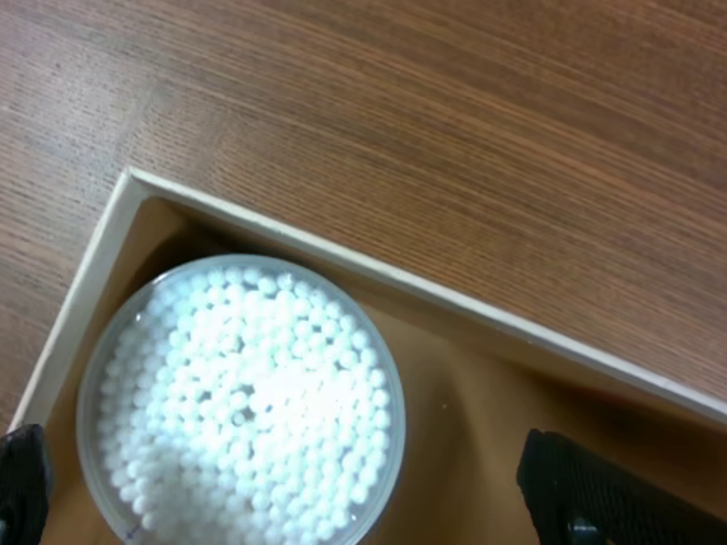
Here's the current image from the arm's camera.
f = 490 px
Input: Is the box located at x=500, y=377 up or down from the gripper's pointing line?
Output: Down.
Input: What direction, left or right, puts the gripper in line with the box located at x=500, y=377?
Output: Right.
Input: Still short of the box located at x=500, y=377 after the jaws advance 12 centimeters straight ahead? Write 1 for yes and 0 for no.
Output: 0
